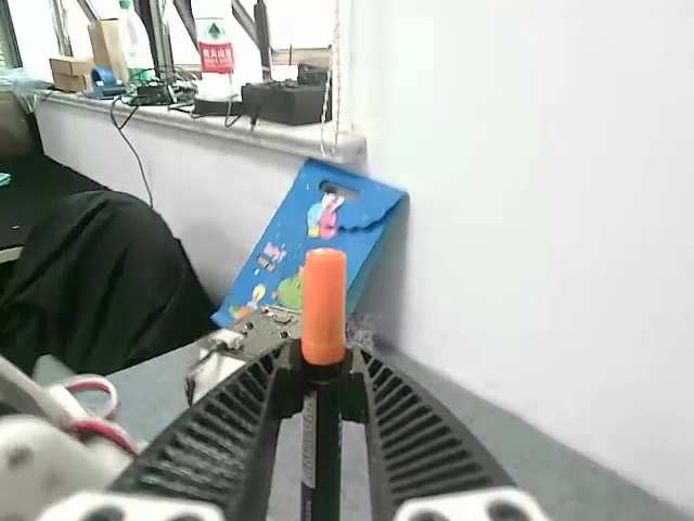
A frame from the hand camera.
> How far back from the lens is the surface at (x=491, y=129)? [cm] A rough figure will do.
I'd estimate 50 centimetres.
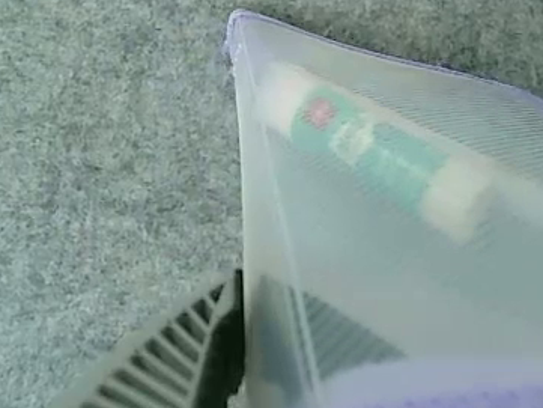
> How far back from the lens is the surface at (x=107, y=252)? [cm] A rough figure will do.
I'd estimate 26 centimetres.
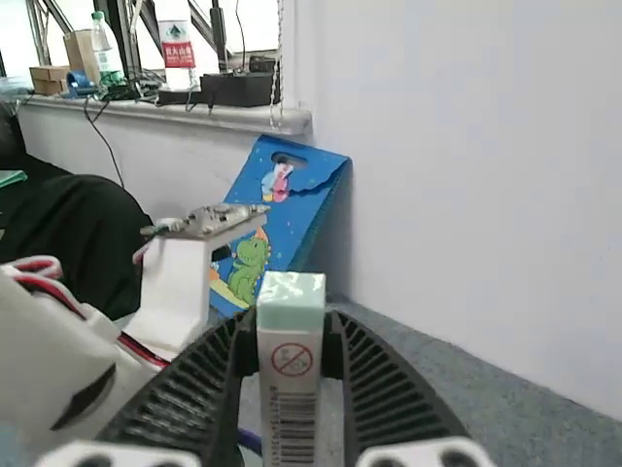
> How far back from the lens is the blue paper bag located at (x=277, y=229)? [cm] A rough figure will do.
I'd estimate 60 centimetres.
